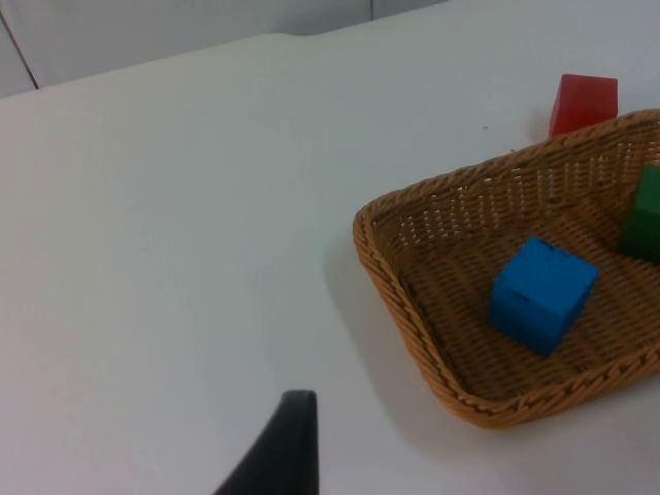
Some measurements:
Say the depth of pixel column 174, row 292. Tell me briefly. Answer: Maybe 50.8 cm.
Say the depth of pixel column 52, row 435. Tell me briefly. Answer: Maybe 43.4 cm.
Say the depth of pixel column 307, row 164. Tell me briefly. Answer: Maybe 59.9 cm.
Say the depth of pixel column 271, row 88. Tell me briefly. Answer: Maybe 68.3 cm.
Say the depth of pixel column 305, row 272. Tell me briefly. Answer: Maybe 51.2 cm.
